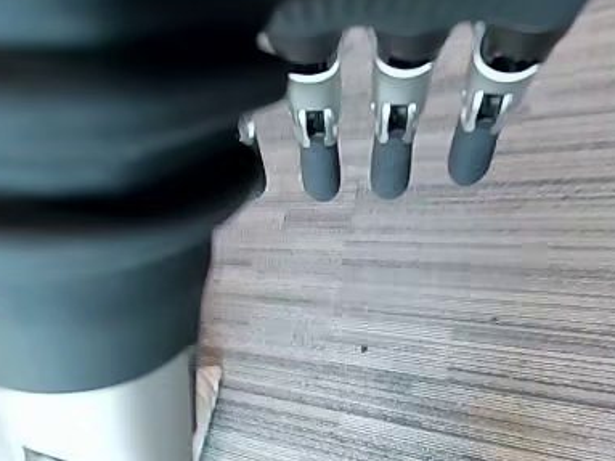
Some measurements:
Q1. Are the camera and the spot at pixel 456,209 separated by more than 95cm?
A: No B: Yes
A1. A

Q2. Between the spot at pixel 524,397 and the spot at pixel 187,82, how far is it?
A: 123.2cm B: 65.5cm
A2. B

Q3. how about the spot at pixel 524,397, is it farther than 40cm from the camera
A: Yes B: No
A3. A

